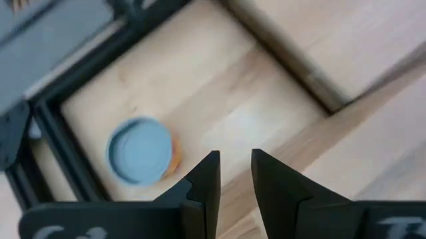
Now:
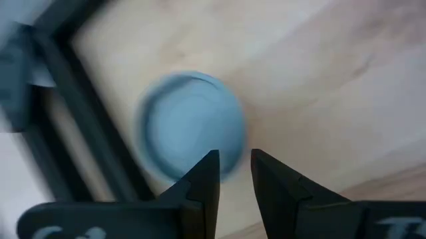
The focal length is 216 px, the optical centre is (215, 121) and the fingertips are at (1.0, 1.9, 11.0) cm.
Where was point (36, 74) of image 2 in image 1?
[30, 131]
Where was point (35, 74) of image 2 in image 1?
[29, 131]
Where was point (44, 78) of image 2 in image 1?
[36, 133]
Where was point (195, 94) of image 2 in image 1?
[144, 131]
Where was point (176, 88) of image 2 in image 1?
[132, 128]
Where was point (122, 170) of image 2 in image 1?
[93, 187]
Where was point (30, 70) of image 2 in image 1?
[26, 128]
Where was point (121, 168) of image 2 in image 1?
[92, 186]
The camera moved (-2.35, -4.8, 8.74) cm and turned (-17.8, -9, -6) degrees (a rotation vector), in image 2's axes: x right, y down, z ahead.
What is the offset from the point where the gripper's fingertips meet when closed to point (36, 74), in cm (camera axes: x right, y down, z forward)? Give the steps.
In image 1: (30, 131)
Lens distortion: small
Corrected for the turn = (30, 131) rotated by (17.8, 9, 6) degrees = (79, 48)
Disparity in x = 79 - 36 = 43 px
Pixels from centre = 79 - 215 = -136 px
Depth = (focal length * move right - pixels from centre * move ahead) / disparity = (216 * (-2.35) - (-136) * 8.74) / 43 = (-507.6 - (-1188.64)) / 43 = 681.04 / 43 = 15.8 cm
Right of the camera = (x - centre x) * depth / focal length = (36 - 215) * 15.8 / 216 = -13.1 cm
Down from the camera = (y - centre y) * depth / focal length = (74 - 121) * 15.8 / 216 = -3.4 cm
Offset = (right, down, depth) - fingertips = (-13.1, -3.4, 15.8) - (1.0, 1.9, 11.0) = (-14.1, -5.3, 4.8) cm
Between the fingers? no
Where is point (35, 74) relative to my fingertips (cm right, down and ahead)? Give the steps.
In image 1: (29, 131)
Lens distortion: small
Corrected for the turn = (29, 131) rotated by (17.8, 9, 6) degrees = (78, 48)
Disparity in x = 78 - 35 = 43 px
Pixels from centre = 78 - 215 = -137 px
Depth = (focal length * move right - pixels from centre * move ahead) / disparity = (216 * (-2.35) - (-137) * 8.74) / 43 = (-507.6 - (-1197.38)) / 43 = 689.78 / 43 = 16.0 cm
Right of the camera ~ -13.5 cm
Down from the camera ~ -3.6 cm
Offset = (right, down, depth) - fingertips = (-13.5, -3.6, 16.0) - (1.0, 1.9, 11.0) = (-14.5, -5.5, 5.0) cm
Between the fingers? no
